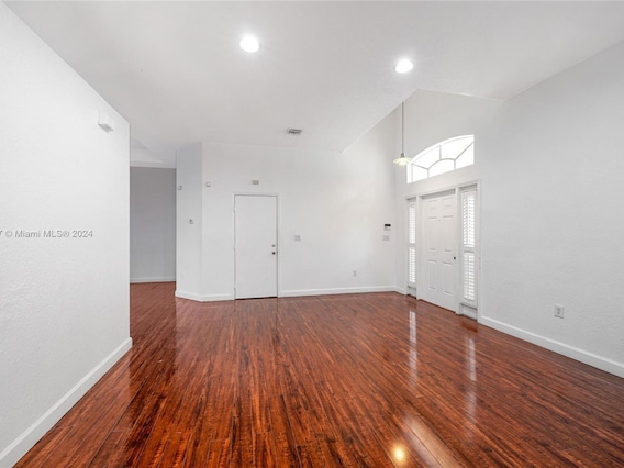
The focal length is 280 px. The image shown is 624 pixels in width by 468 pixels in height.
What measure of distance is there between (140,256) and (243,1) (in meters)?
7.15

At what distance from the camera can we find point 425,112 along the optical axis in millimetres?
5135

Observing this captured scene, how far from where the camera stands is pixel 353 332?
3.59 meters

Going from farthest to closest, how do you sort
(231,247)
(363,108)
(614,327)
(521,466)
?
1. (231,247)
2. (363,108)
3. (614,327)
4. (521,466)

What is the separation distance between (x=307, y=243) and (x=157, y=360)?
340cm

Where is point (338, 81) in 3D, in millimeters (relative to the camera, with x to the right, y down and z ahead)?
(286, -1650, 3061)

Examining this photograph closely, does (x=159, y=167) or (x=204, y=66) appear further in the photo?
(x=159, y=167)

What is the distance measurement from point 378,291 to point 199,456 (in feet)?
16.0

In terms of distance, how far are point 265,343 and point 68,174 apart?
8.02 feet

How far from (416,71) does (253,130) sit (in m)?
2.57

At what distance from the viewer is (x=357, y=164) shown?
19.5ft

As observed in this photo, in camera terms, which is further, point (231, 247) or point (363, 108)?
point (231, 247)

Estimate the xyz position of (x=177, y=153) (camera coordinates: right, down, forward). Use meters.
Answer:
(-2.70, -1.61, 5.52)

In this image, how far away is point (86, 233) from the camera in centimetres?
228

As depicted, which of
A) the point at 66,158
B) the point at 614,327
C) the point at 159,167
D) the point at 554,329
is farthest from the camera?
the point at 159,167

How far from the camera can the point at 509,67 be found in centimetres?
288

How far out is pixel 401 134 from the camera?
5.92m

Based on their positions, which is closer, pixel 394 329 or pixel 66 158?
pixel 66 158

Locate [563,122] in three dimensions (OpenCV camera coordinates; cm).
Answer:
(262, -117, 303)

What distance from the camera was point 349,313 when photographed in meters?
4.42

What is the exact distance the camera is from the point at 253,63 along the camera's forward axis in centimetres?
267

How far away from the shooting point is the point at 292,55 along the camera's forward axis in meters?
2.57

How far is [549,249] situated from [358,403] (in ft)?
8.92
